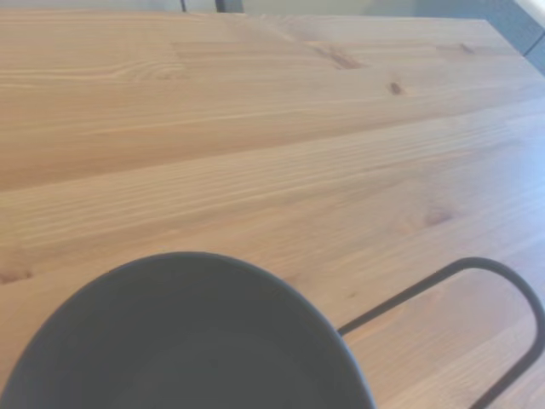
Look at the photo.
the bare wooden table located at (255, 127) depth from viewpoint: 42 cm
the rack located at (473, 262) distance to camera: 42 cm
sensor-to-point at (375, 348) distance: 33 cm
